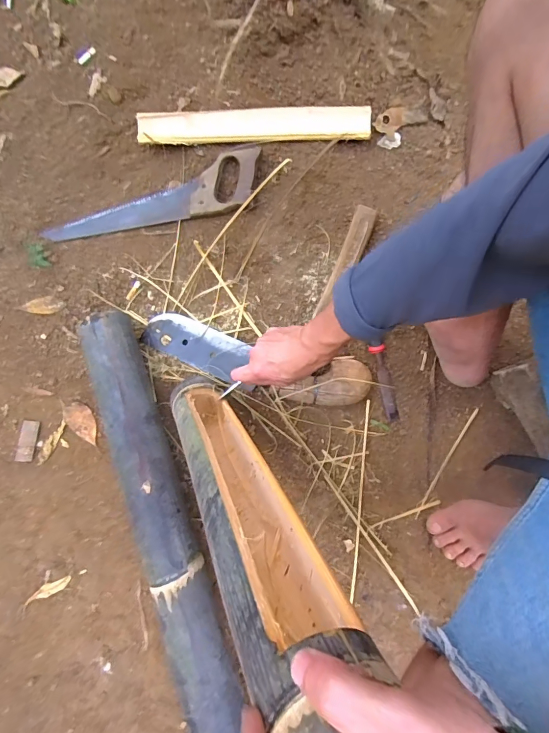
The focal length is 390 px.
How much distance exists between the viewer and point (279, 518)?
372mm

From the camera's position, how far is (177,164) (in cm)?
69.0

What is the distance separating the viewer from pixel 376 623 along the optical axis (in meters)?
0.580

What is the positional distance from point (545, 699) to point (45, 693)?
0.651 metres

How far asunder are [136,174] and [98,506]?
1.878ft

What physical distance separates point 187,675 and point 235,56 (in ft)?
3.111

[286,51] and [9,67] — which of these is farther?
[9,67]

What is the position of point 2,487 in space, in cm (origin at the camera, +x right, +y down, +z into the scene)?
(-44.1, 19.7, 63.0)

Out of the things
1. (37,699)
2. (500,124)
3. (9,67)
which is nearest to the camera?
(500,124)

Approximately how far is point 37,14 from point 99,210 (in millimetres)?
469

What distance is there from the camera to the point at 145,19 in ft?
2.387

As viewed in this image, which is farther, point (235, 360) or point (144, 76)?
point (144, 76)

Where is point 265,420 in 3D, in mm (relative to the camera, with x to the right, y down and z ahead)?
(-15, 89, 641)

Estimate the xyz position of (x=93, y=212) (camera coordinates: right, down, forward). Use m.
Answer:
(-0.324, -0.276, 0.696)

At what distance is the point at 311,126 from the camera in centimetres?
66.5

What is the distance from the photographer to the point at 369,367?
0.629 metres

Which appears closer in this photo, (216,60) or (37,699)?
(37,699)

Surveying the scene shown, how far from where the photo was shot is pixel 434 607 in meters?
0.586

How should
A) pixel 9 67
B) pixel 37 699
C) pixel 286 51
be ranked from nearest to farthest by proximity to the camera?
1. pixel 37 699
2. pixel 286 51
3. pixel 9 67

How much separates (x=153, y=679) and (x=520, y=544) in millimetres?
551

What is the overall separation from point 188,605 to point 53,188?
2.406 feet

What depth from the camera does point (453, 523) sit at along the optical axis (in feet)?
1.935

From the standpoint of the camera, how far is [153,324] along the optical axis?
660 mm
